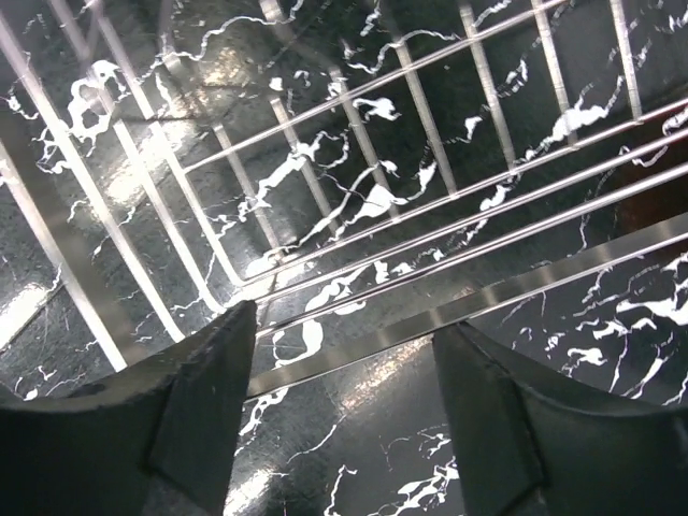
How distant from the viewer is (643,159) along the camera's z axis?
220 mm

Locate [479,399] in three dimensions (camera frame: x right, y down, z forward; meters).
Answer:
(0.032, 0.033, 0.100)

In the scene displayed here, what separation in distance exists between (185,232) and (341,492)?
0.199 metres

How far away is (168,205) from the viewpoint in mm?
233

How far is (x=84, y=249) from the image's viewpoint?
24.2cm

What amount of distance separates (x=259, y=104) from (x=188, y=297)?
11.7 centimetres

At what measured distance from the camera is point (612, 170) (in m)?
0.221

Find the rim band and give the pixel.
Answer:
(484, 296)

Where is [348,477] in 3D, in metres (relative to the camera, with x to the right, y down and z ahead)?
(0.000, 0.144, 0.280)

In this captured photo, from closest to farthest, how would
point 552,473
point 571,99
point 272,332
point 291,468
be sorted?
point 552,473 < point 571,99 < point 272,332 < point 291,468

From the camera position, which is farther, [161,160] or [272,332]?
[272,332]

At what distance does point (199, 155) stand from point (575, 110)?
0.198 metres

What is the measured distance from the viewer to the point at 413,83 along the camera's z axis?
0.699ft

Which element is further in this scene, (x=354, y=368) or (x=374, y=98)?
(x=354, y=368)

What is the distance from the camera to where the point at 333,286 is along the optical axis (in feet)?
0.798

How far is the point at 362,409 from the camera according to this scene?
0.265 meters

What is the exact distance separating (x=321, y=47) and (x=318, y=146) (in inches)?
1.90

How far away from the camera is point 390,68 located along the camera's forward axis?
21.1cm
